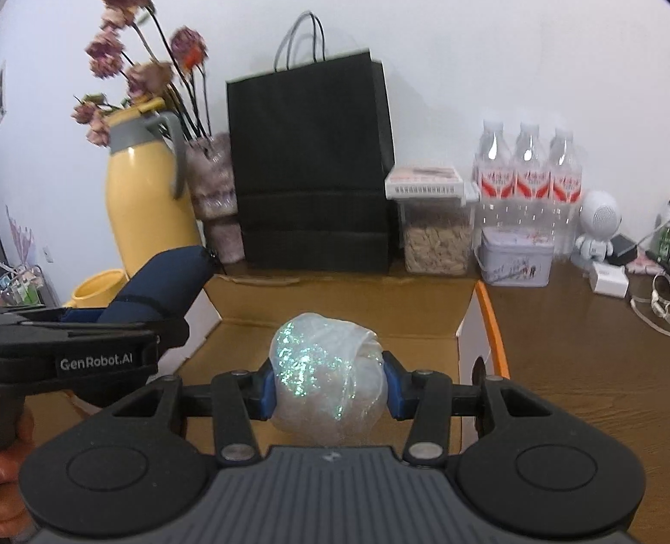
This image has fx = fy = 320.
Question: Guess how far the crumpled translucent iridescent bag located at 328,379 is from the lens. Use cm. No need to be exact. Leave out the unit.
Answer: 11

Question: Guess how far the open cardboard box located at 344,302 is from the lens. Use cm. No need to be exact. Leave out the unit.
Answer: 34

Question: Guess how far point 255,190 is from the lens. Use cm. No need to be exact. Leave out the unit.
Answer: 51

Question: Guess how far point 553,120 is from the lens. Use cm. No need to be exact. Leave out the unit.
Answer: 40

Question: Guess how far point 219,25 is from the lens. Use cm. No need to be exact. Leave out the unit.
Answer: 48

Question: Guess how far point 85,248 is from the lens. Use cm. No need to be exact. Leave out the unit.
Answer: 95

